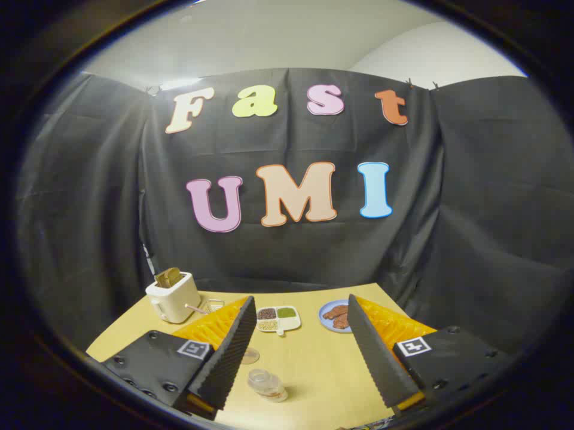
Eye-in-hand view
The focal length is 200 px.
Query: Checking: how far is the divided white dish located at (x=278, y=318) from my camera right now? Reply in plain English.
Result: From where the picture was taken, the divided white dish located at (x=278, y=318) is about 591 mm away.
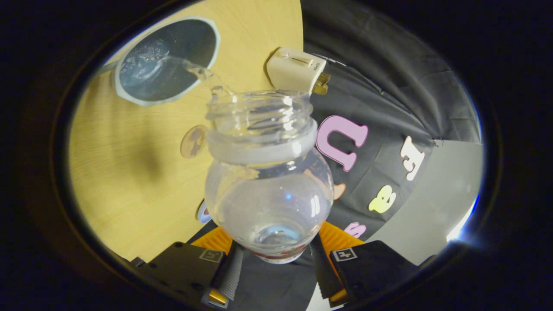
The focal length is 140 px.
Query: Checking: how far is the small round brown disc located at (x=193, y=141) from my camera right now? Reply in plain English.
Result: From where the picture was taken, the small round brown disc located at (x=193, y=141) is about 287 mm away.
